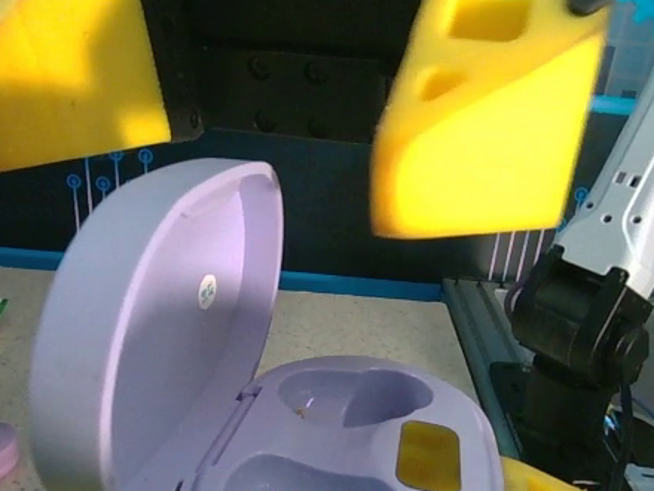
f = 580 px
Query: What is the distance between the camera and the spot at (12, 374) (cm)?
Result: Approximately 49.2 centimeters.
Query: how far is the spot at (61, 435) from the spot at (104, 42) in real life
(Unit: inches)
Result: Roughly 3.8 inches in a straight line.
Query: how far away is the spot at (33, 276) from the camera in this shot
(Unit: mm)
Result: Depth: 678 millimeters.
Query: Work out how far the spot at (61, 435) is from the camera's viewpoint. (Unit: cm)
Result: I'd say 5.0 centimeters.
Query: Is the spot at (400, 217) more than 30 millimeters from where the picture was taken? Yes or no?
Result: Yes.
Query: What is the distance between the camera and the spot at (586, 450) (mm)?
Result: It's 427 millimeters away.
